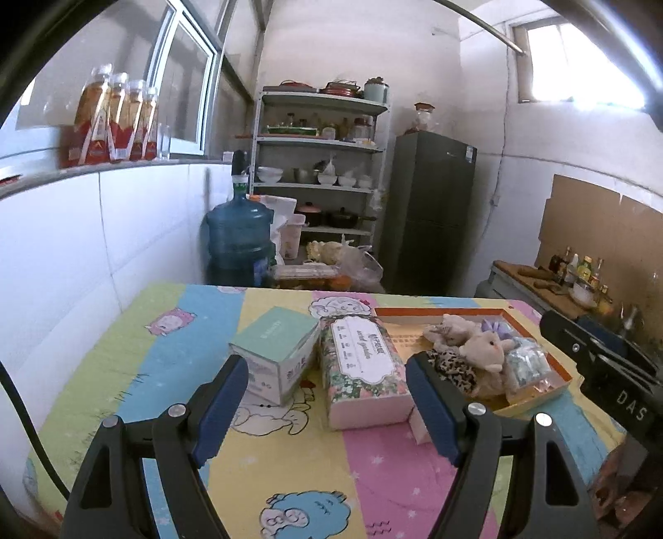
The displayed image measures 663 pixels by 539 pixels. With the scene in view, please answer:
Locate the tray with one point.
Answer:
(560, 371)

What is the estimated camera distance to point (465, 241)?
2071 mm

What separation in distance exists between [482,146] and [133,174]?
2443 mm

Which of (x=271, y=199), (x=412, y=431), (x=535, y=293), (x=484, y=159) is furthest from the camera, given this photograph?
(x=484, y=159)

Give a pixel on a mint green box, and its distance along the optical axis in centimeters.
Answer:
[276,348], 24.1 centimeters

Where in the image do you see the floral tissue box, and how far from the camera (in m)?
(363, 365), 0.243 m

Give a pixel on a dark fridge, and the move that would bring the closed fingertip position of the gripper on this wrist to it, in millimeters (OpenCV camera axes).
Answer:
[431,216], offset (799, -610, 1688)

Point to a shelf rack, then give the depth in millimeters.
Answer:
(319,178), 1815 millimeters

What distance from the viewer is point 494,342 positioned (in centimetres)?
25.5

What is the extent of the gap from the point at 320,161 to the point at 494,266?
1596 mm

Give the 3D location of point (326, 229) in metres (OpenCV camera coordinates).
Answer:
(-0.020, -0.471, 1.964)

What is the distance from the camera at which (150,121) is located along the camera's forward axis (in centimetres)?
36.1

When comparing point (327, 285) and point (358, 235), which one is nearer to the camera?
point (327, 285)

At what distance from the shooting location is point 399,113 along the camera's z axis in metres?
1.893

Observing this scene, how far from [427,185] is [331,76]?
1.325 metres

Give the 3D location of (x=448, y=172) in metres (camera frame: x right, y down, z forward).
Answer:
(0.915, -0.900, 1.653)

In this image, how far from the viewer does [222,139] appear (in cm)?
148.4

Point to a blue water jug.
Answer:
(240, 245)

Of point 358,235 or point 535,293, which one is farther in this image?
point 358,235

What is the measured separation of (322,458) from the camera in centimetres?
20.2

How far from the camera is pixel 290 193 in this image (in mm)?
2037

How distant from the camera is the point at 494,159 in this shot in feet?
5.207

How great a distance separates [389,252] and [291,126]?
135.5 centimetres
